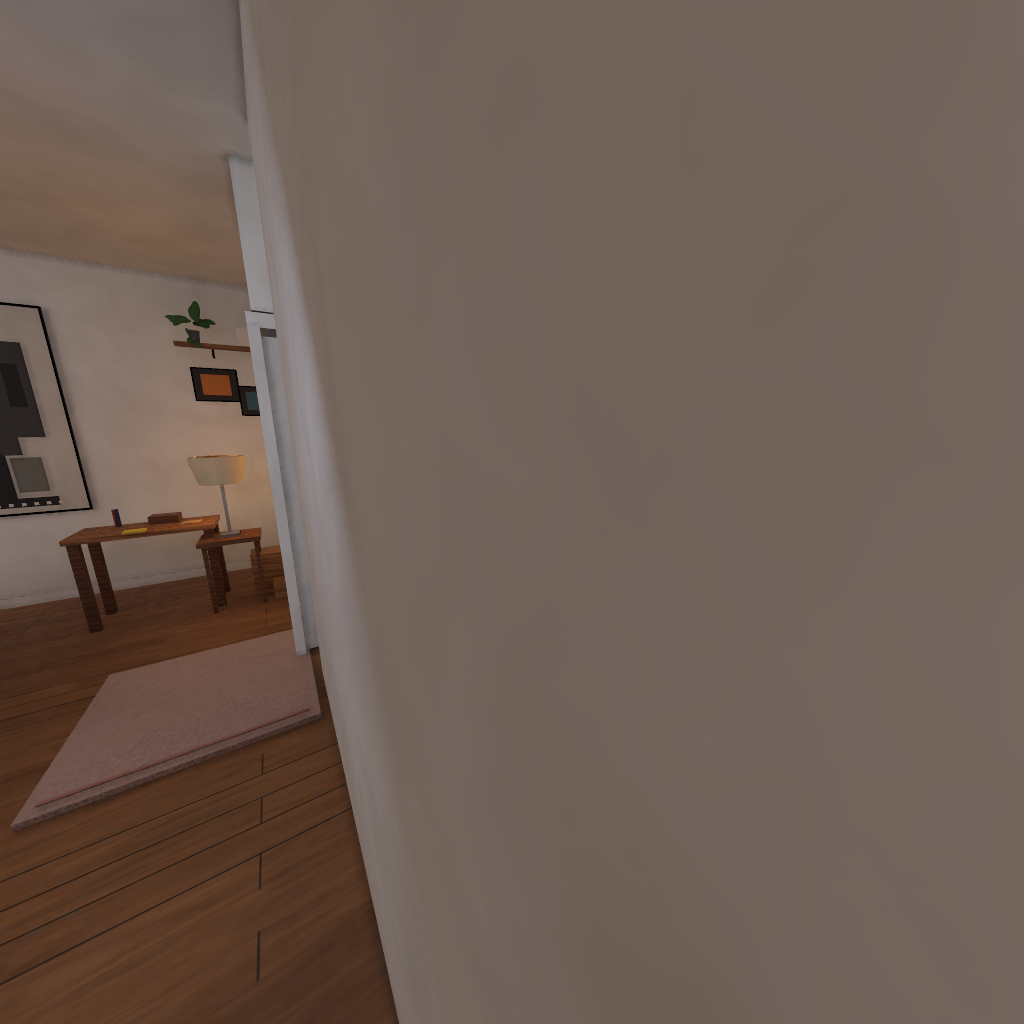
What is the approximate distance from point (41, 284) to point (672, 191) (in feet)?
17.500

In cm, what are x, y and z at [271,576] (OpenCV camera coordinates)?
(-227.1, 60.9, 352.3)

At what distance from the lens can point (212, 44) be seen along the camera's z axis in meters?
1.423

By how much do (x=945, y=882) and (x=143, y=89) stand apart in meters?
2.952

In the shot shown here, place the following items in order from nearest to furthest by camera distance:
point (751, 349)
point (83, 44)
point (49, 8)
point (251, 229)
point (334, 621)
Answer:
point (751, 349), point (334, 621), point (49, 8), point (83, 44), point (251, 229)

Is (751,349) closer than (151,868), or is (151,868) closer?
(751,349)

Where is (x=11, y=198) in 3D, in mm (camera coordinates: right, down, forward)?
(-3152, -1974, 2350)

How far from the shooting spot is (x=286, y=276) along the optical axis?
1.058m

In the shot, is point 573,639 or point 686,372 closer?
point 686,372

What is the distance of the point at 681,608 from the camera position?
4.25 inches

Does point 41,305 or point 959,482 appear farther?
point 41,305

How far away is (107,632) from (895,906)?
442.5cm

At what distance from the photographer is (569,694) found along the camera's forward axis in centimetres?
16.0

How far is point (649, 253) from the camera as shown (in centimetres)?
10.3

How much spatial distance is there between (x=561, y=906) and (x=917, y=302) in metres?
0.269

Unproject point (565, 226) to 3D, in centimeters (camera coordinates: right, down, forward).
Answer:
(1.8, -9.8, 12.8)

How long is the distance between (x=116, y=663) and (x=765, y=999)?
3.798 m

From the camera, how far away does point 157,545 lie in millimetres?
3827

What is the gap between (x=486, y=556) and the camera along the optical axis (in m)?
0.210

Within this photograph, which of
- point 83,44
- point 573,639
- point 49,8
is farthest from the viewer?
point 83,44

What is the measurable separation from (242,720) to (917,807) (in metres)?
2.663

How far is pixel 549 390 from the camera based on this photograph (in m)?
0.146

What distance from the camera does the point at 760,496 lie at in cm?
8.7
